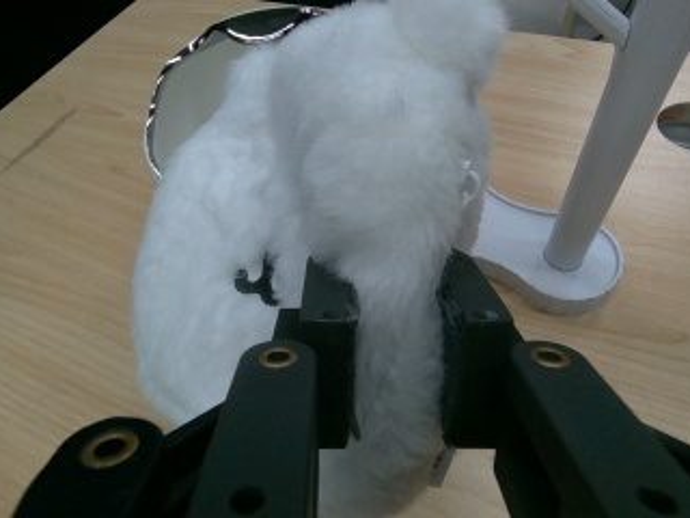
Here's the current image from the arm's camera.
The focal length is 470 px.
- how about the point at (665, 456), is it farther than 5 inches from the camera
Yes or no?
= no
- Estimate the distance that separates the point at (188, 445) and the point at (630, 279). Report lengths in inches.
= 10.2
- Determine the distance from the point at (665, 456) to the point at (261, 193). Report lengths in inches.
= 4.0
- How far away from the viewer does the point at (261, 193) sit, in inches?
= 4.9
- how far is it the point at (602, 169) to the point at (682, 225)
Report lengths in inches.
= 4.7
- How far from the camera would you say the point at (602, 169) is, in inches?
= 7.5
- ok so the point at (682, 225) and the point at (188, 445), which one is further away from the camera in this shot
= point at (682, 225)
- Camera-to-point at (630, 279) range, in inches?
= 9.9
